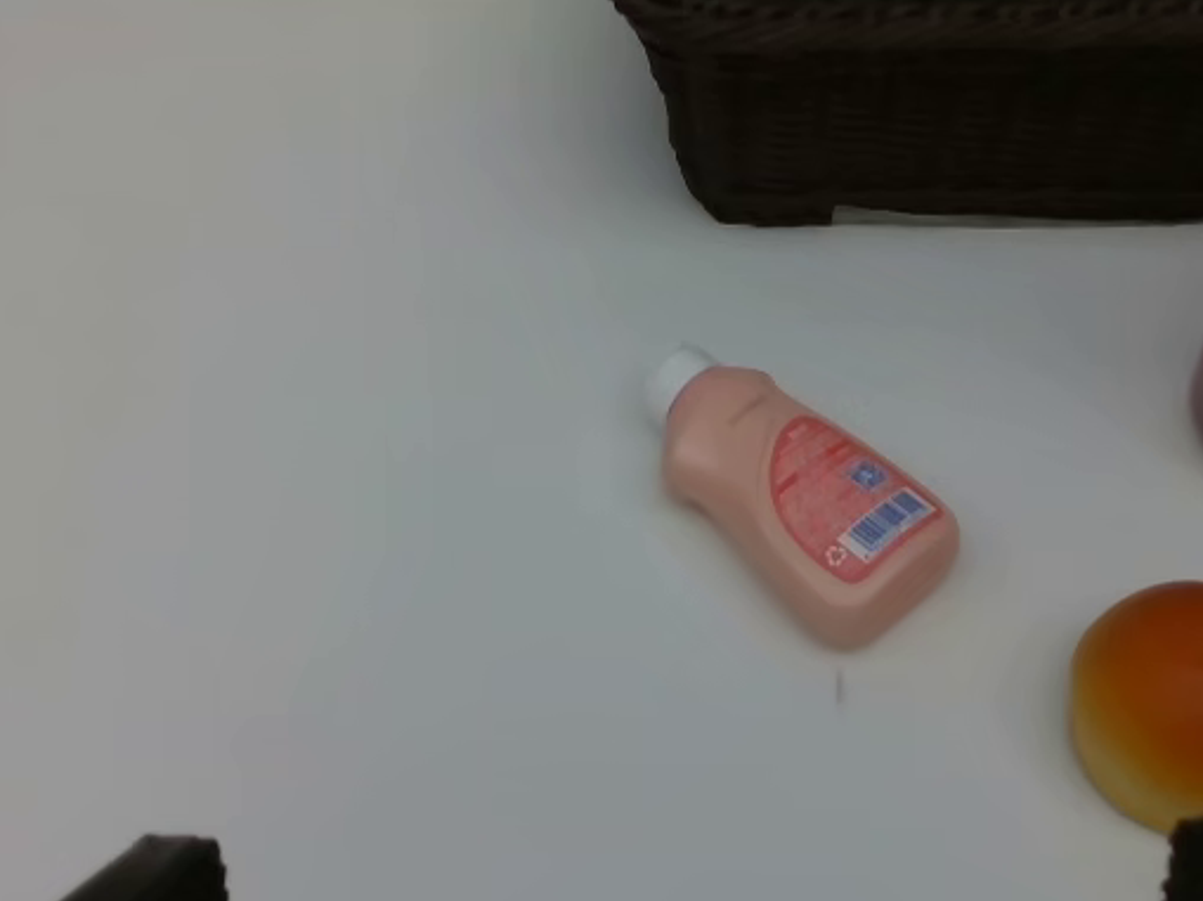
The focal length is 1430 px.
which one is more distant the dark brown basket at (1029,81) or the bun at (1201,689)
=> The dark brown basket.
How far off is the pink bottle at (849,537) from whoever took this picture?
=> 41 cm.
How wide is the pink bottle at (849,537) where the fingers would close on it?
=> 5 cm.
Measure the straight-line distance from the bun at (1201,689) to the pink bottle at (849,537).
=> 10 cm.
